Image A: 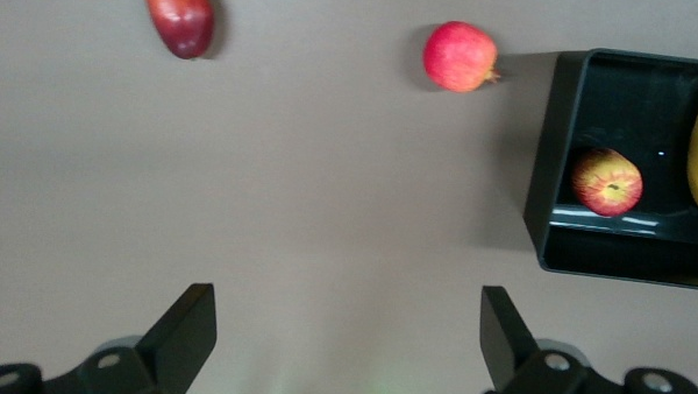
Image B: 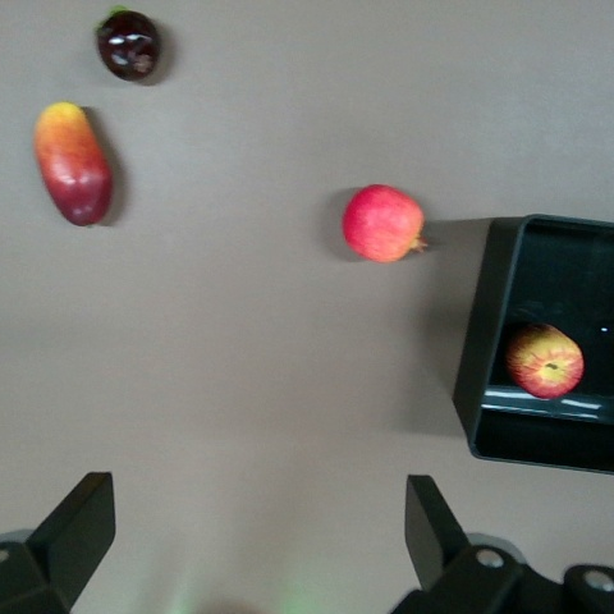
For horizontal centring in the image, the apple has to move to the left.
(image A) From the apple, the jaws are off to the left as seen in the photo.
